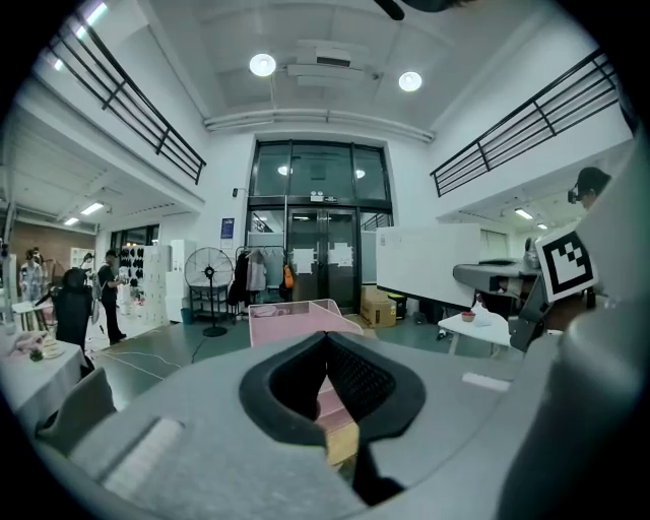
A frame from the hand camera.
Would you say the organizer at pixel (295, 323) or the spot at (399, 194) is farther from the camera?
I'd go with the spot at (399, 194).
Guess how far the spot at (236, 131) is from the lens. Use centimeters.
Close to 307.2 cm.
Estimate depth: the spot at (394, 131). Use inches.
About 131.5 in from the camera.
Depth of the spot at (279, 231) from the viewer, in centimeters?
It's roughly 339.6 cm from the lens.
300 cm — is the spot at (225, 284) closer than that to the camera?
yes
